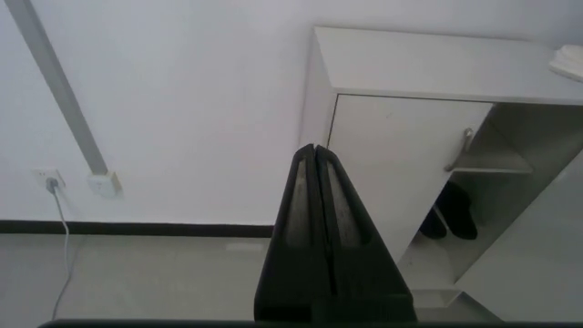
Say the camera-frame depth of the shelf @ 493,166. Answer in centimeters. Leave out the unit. 74.2
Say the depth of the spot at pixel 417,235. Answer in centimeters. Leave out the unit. 112.9
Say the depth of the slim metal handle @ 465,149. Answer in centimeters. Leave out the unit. 56.0
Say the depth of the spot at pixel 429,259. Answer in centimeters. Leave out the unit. 107.1
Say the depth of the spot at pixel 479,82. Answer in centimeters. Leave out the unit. 52.7
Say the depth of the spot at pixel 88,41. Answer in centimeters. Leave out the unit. 70.1
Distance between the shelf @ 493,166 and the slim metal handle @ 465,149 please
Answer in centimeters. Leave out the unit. 26.0
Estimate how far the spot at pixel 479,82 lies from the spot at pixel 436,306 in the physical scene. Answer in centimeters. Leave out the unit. 93.1
